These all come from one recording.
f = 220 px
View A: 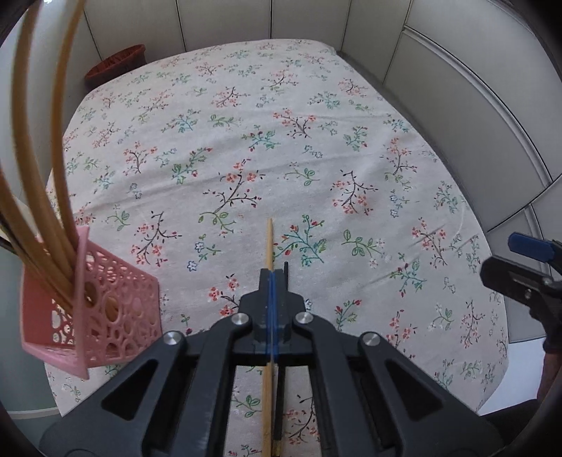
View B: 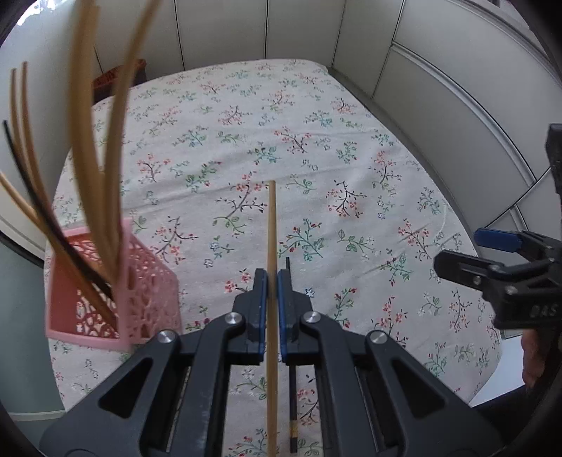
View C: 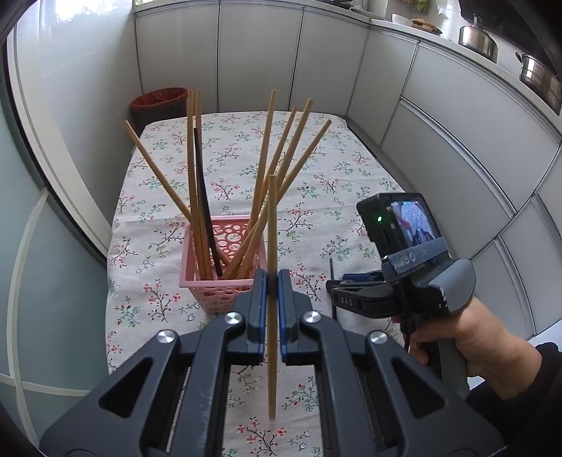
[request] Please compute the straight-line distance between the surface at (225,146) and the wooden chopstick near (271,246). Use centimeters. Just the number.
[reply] 38.6
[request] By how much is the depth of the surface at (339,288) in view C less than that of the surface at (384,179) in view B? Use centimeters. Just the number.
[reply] 6.4
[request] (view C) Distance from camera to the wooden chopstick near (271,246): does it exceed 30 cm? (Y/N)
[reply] N
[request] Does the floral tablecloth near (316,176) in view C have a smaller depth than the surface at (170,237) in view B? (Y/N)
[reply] N
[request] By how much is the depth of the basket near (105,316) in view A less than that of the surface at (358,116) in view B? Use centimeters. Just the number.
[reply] 24.8
